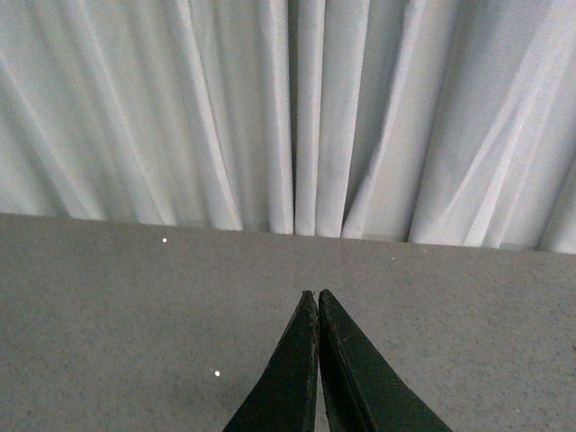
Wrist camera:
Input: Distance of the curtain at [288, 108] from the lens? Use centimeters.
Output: 46 centimeters
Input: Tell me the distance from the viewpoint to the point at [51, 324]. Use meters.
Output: 0.44 meters
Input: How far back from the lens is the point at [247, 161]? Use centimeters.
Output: 54 centimeters
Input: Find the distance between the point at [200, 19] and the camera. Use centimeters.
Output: 42 centimeters
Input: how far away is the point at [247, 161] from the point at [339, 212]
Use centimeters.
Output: 16 centimeters
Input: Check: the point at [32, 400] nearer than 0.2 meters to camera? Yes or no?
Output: No
